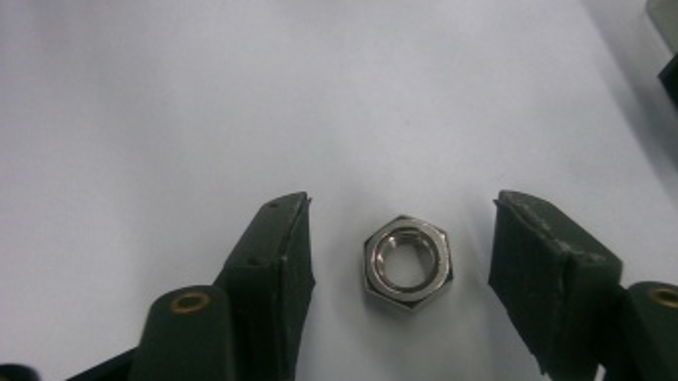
Q: how far away is the nut at (405, 232) from the camera in this shot
Give it in mm. A rough figure will do.
A: 104
Q: The nut at (405, 232): how wide (mm)? A rough figure will do.
A: 21
